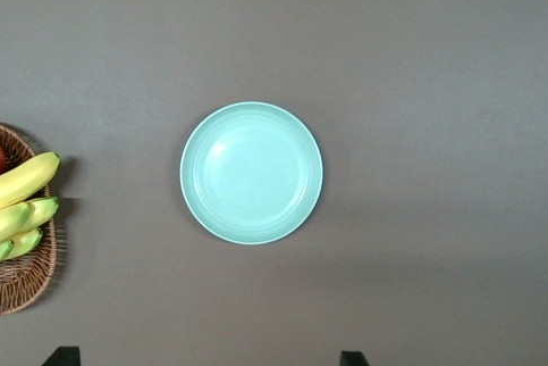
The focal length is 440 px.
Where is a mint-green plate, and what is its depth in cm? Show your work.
Pixel: (251, 167)
Opposite edges: (180, 172), (322, 172)
Span in pixels = 322 - 180 = 142 px
Actual span ≈ 19.8 cm
Distance = focal length · actual span / span in pixels = 440 · 19.8 / 142 = 61.4 cm
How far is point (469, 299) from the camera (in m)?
0.667
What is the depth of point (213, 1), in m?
0.604
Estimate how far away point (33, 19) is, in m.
0.604
